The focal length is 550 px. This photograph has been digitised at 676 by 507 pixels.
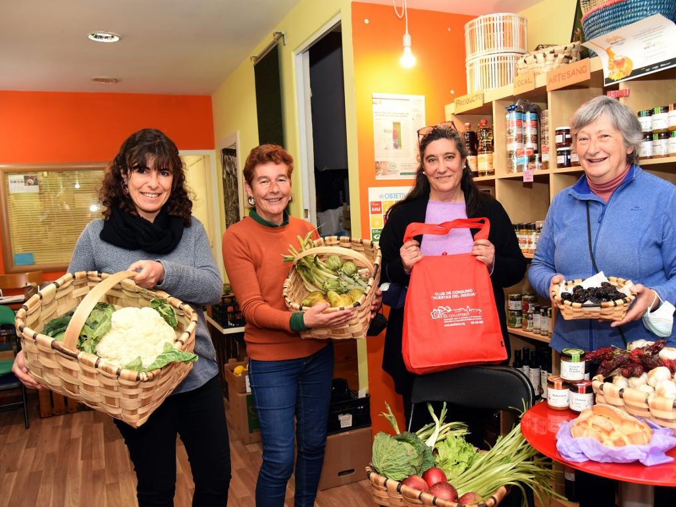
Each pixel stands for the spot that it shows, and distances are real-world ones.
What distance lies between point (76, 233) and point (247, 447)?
380 cm

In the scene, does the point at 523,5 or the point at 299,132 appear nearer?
the point at 523,5

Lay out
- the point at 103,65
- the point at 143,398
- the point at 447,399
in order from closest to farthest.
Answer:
the point at 143,398, the point at 447,399, the point at 103,65

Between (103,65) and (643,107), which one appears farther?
(103,65)

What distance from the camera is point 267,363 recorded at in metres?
1.99

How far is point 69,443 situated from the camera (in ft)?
12.4

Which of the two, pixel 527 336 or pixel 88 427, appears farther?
pixel 88 427

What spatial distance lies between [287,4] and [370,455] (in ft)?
9.58

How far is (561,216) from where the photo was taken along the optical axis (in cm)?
190

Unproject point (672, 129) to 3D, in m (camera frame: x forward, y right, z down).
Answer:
(2.01, 1.24, -0.46)

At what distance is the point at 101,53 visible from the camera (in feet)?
15.1

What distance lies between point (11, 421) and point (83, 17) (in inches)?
120

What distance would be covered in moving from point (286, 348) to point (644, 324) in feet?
3.86

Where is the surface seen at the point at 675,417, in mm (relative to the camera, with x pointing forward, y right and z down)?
(1140, 707, 345)

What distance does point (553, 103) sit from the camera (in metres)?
2.49

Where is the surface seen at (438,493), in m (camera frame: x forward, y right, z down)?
(1.32, 0.24, 0.58)

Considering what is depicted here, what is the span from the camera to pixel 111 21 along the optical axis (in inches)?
151

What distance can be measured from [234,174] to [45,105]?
2112 millimetres

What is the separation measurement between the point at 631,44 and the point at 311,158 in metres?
2.31

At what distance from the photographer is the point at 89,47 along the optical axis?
4.43 m

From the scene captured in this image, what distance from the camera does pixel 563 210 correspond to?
1.90 metres

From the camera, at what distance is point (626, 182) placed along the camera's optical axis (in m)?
1.74

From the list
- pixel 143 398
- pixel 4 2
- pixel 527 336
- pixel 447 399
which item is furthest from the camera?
pixel 4 2
